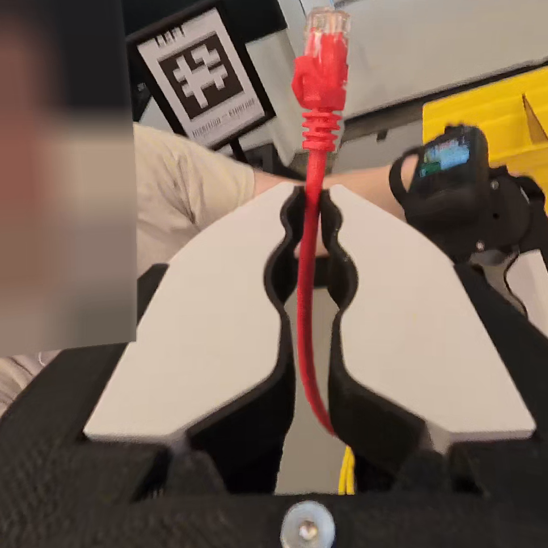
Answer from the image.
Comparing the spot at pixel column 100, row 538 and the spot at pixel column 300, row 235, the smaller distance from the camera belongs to the spot at pixel column 100, row 538.
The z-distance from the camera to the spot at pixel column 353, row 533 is 5.4 cm.
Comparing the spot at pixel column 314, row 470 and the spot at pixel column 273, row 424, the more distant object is the spot at pixel column 314, row 470.
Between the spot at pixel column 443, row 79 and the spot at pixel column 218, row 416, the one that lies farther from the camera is the spot at pixel column 443, row 79.
